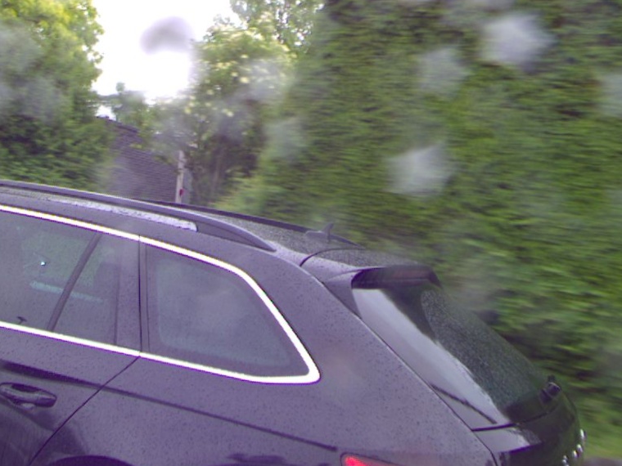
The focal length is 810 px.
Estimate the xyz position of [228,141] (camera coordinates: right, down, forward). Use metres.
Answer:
(-1.55, -1.65, 14.89)

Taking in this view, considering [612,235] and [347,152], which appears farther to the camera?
[347,152]

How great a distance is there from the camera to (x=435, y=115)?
6088 millimetres

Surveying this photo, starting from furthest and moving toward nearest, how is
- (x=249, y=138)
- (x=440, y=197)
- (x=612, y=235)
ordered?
1. (x=249, y=138)
2. (x=440, y=197)
3. (x=612, y=235)

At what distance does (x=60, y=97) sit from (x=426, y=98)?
664 centimetres

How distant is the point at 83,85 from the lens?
1259 centimetres

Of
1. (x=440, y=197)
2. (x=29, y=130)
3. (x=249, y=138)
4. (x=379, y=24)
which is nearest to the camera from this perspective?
(x=440, y=197)

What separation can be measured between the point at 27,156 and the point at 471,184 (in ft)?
23.5

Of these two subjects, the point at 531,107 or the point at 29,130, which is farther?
the point at 29,130

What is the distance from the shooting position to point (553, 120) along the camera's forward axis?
5909mm

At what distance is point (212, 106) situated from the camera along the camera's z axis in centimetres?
1377

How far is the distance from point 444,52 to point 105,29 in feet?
53.3

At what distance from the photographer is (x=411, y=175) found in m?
6.04

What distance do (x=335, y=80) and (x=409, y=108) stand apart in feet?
2.26

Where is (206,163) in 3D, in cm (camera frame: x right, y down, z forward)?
(-197, -124, 1487)

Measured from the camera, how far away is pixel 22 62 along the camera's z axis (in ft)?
36.3

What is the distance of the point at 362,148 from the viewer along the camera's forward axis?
6.22 m

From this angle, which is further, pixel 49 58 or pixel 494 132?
pixel 49 58

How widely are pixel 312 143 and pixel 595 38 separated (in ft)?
7.06

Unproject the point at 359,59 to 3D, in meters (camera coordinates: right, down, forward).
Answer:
(0.37, -1.33, 6.46)

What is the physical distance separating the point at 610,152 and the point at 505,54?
112 centimetres

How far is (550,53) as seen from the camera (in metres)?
6.11

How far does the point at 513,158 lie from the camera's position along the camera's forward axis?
5.88 meters
